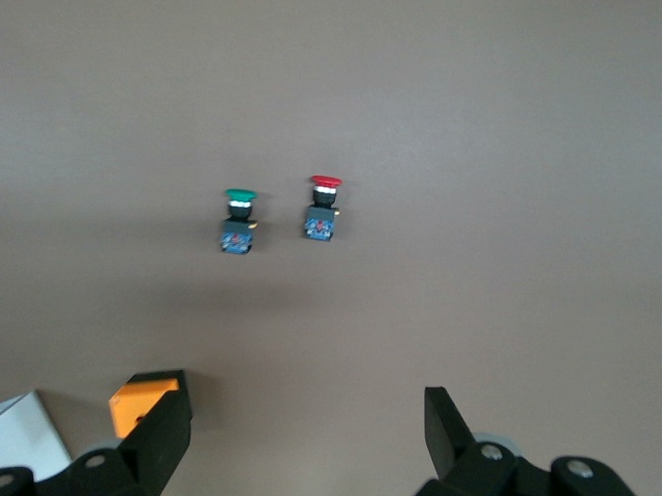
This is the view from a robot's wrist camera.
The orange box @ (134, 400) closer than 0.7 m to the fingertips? yes
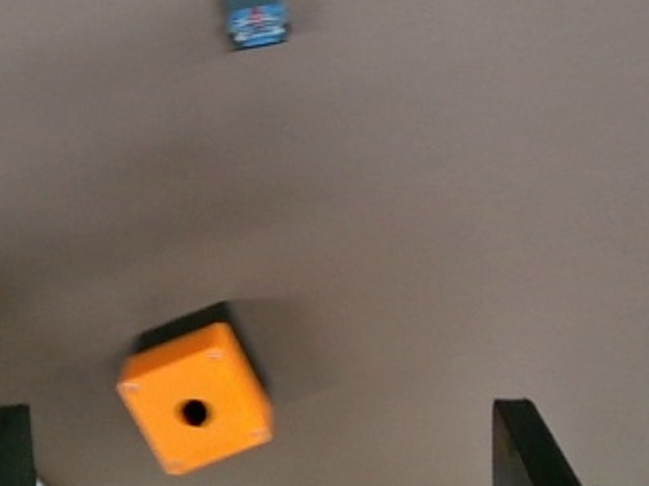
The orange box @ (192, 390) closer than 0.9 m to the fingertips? yes
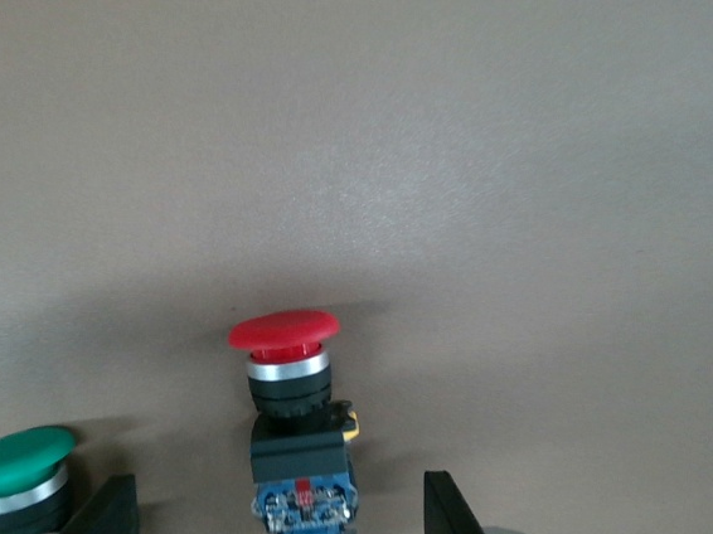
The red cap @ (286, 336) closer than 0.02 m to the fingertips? no
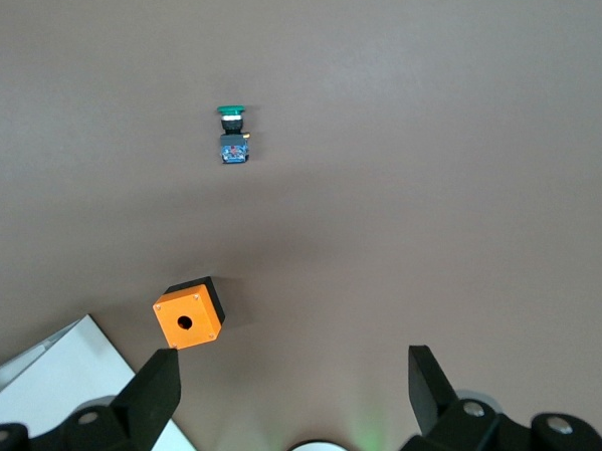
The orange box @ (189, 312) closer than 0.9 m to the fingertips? yes
